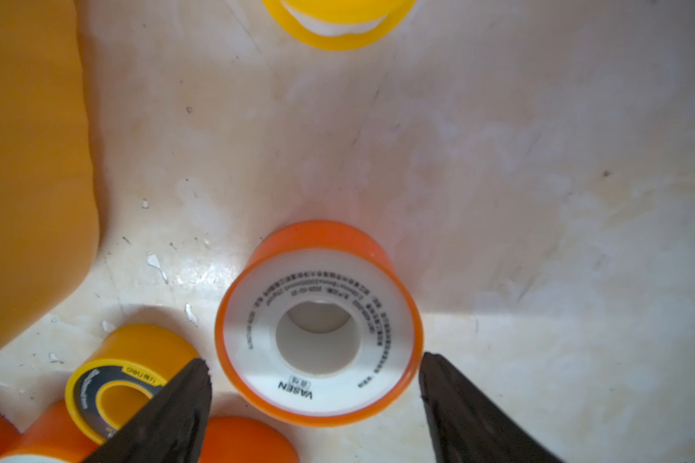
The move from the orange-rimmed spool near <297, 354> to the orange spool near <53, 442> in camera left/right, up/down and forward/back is 11 cm left, 4 cm down and 1 cm forward.
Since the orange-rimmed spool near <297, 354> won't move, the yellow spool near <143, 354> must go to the right in the image to meet it.
